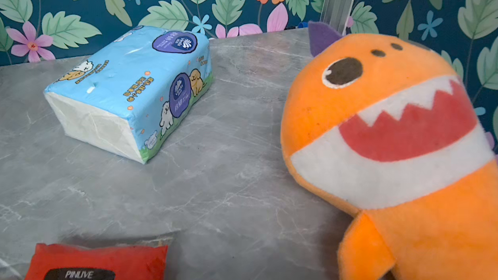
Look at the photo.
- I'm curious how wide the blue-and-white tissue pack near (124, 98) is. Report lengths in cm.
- 10.3 centimeters or so.
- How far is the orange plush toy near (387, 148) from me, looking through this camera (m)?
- Estimated at 0.144 meters.
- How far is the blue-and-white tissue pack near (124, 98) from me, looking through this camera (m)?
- It's about 0.212 meters away.
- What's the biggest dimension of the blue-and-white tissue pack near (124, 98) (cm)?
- Around 15.9 centimeters, longest side.
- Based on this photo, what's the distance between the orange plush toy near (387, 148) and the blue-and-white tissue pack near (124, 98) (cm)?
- They're about 18.3 centimeters apart.
